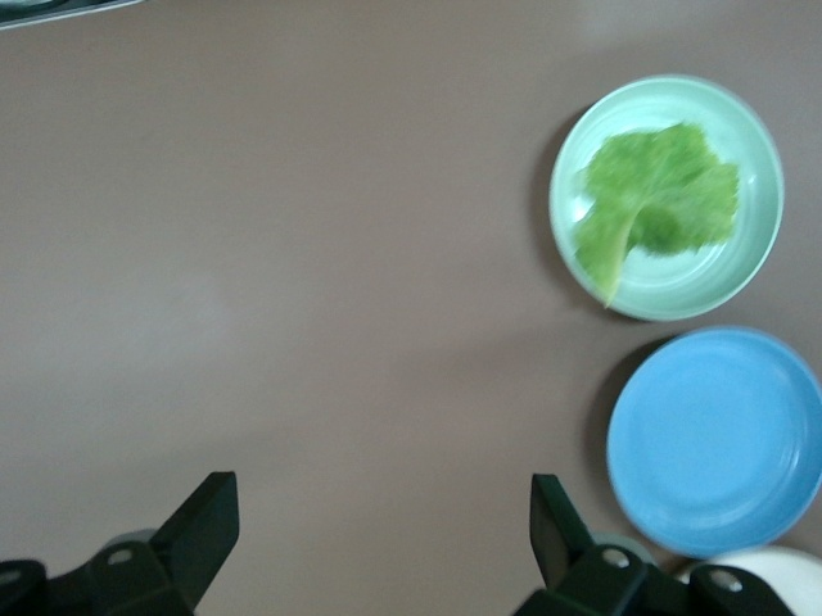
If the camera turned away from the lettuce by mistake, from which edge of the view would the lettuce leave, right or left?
Right.
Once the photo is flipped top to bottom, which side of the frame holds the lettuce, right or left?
Right.
